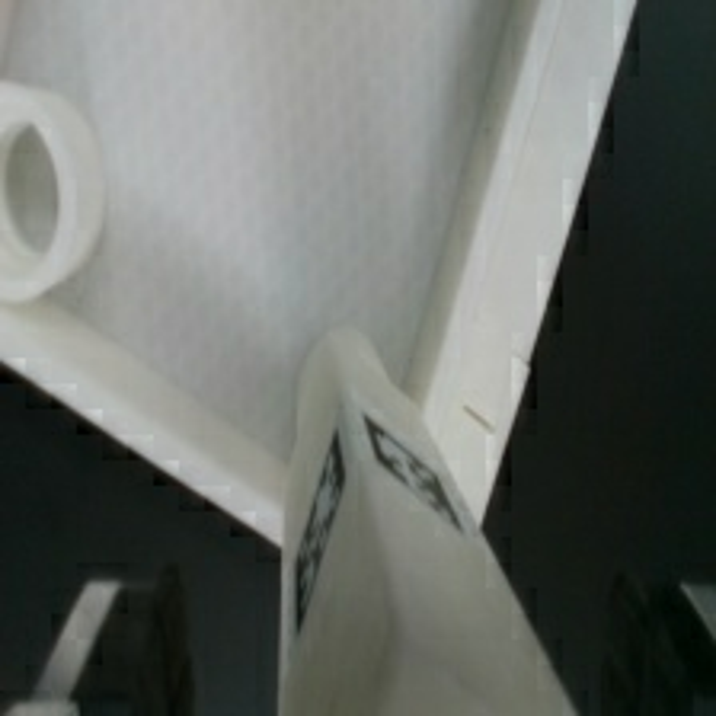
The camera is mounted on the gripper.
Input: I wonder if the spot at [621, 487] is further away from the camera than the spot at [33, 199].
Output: Yes.
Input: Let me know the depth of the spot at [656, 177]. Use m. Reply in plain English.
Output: Somewhere near 0.19 meters.
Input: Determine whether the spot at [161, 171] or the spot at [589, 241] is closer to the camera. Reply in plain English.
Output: It's the spot at [161, 171].
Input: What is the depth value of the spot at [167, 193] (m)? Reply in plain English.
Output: Approximately 0.16 meters.
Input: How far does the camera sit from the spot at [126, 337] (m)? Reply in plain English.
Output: Estimated at 0.17 meters.
